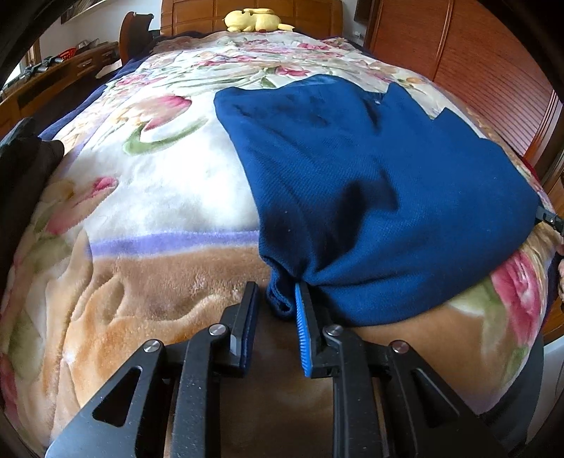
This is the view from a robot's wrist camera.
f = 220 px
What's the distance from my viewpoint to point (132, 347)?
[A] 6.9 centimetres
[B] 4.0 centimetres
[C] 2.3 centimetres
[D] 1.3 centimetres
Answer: [A] 6.9 centimetres
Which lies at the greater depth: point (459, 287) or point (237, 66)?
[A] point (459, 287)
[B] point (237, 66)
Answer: [B] point (237, 66)
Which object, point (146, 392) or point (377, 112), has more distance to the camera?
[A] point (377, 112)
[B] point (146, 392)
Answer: [A] point (377, 112)
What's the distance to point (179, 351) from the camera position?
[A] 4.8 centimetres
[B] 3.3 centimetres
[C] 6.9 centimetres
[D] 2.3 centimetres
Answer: [C] 6.9 centimetres
